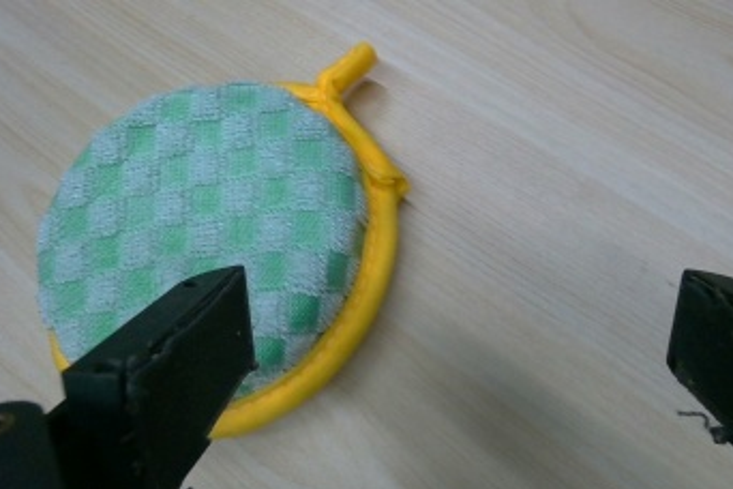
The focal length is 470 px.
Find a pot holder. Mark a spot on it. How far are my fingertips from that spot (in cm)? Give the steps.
Where the fingertips would meet: at (456, 284), depth: about 11.2 cm
Pot holder: at (208, 228), depth: about 13.7 cm
Ahead = object depth - fingertip depth = 13.7 - 11.2 = 2.5 cm
Right of the fingertips: about -7.1 cm
Down from the fingertips: about -1.5 cm
Distance = sqrt(ahead^2 + right^2 + down^2) = sqrt(2.5^2 + (-7.1)^2 + (-1.5)^2) = 7.7 cm
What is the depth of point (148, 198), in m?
0.143
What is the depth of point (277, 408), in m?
0.134
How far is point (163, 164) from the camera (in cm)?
14.5
